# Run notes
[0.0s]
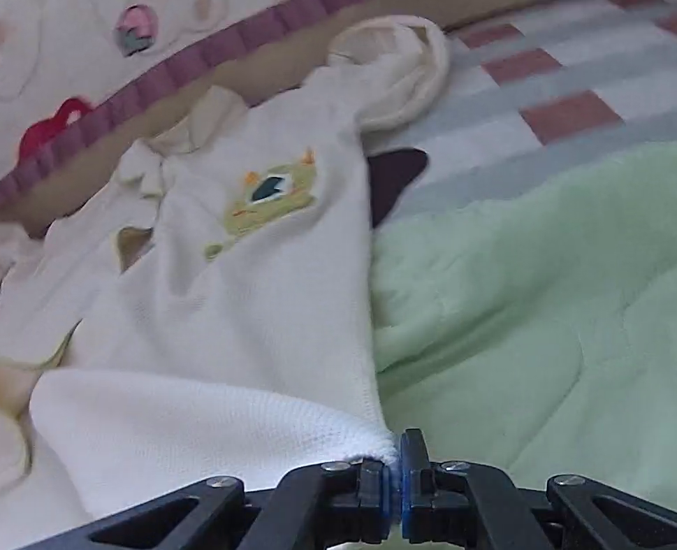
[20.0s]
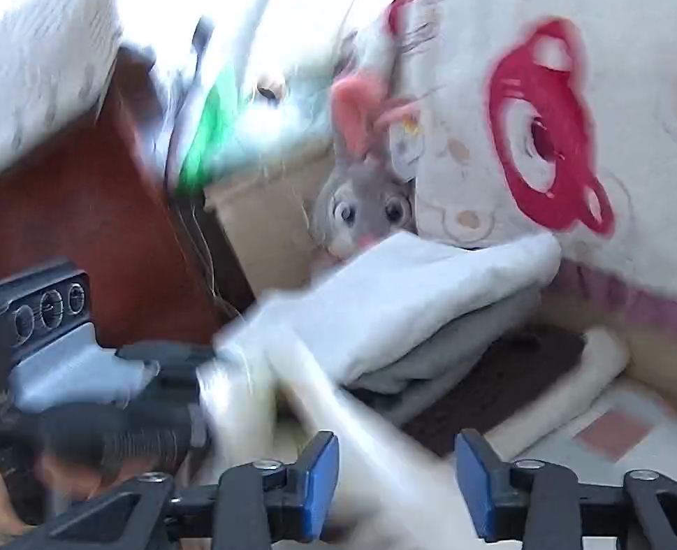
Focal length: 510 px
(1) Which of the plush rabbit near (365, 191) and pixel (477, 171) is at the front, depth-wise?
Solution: Pixel (477, 171).
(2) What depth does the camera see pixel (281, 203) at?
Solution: 39.8 inches.
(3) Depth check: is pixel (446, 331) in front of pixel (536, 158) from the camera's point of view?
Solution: Yes.
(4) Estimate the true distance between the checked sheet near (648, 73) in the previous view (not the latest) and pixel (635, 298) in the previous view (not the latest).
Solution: 11.2 inches.
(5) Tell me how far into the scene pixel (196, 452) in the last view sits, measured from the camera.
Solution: 8.4 inches.
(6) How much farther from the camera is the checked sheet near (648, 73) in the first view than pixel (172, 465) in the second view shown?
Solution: 6.9 inches.
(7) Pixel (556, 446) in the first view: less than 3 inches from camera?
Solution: No.
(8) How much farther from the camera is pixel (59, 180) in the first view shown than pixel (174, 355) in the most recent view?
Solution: 20.3 inches.
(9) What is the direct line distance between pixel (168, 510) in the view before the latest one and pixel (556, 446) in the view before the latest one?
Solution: 6.4 inches.
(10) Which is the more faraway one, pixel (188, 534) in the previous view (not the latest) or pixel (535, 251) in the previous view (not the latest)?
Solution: Pixel (535, 251) in the previous view (not the latest).
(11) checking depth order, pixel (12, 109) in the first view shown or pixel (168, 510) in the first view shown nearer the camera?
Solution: Pixel (168, 510) in the first view shown.
